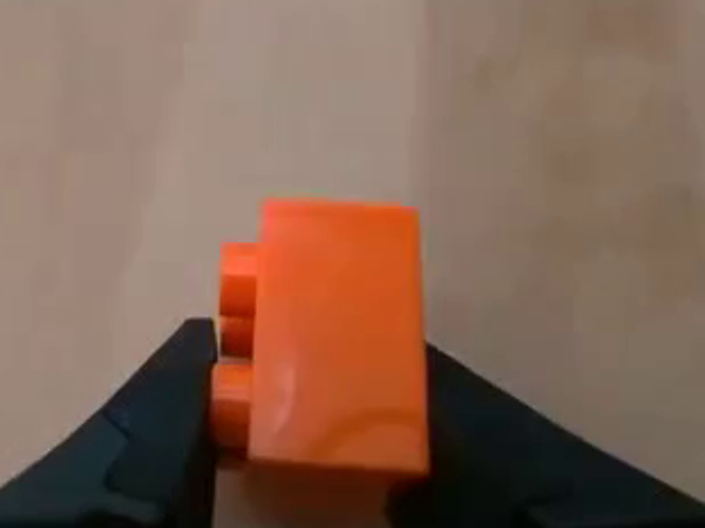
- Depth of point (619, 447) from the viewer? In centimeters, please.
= 11.3
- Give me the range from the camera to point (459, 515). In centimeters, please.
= 7.7
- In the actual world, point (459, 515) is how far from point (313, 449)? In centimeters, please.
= 1.6
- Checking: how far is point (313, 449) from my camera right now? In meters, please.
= 0.076
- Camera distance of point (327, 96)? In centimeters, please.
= 13.6
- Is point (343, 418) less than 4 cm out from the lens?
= Nope.
